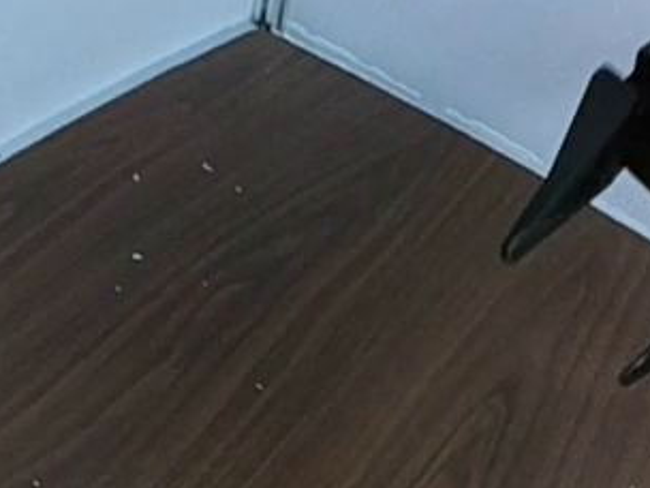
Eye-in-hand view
- Which of these is closer to the viewer: the spot at pixel (497, 373) or the spot at pixel (586, 240)?
- the spot at pixel (497, 373)
- Check whether the distance from the camera to the spot at pixel (516, 315) exceeds 1300 mm. Write 1 for yes and 0 for no.
- 0
- Depth reading at the spot at pixel (454, 484)?
- 409 mm
- Figure out the depth difference between the spot at pixel (3, 217) and the closer spot at pixel (187, 474)
- 121 mm
